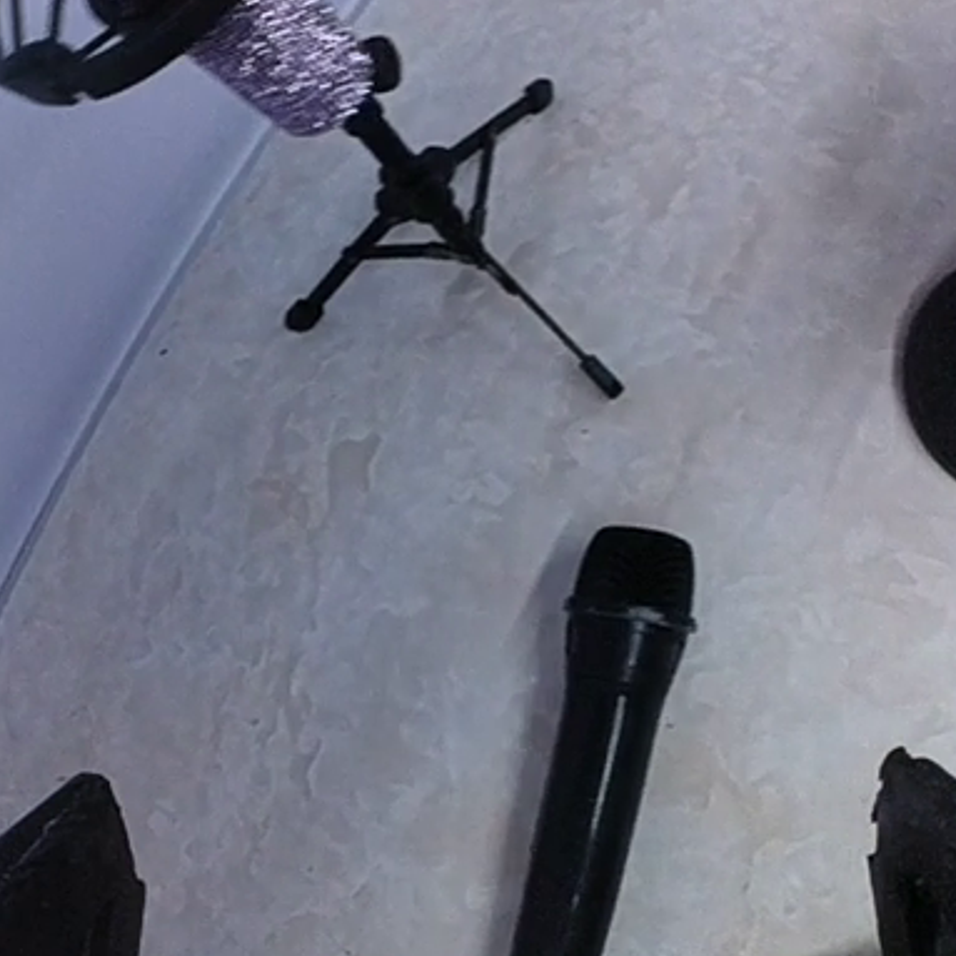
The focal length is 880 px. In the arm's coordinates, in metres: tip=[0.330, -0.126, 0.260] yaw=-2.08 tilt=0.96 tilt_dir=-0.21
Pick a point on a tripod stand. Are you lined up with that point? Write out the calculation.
Tripod stand: pixel (415, 178)
Where the gripper would land if it went straight down: (767, 779)
Error right in the image ≈ -0.106 m
Error up in the image ≈ 0.253 m
Image right, in the arm's axes = (cos(yaw), sin(yaw)) = (cos(-2.08), sin(-2.08)) = (-0.487, -0.873)
Image up, in the arm's axes = (-sin(yaw), cos(yaw)) = (0.873, -0.487)
Move = error right · image right + error up · image up = -0.106 · (-0.487, -0.873) + 0.253 · (0.873, -0.487) = (0.272, -0.031) m
New position = tip + move = (0.330, -0.126) + (0.272, -0.031) = (0.602, -0.157) m
Length of the move = √(0.272² + (-0.031)²) = 0.274 m
Lined up (within 0.02 m)? 0.274 ≥ 0.02, so no
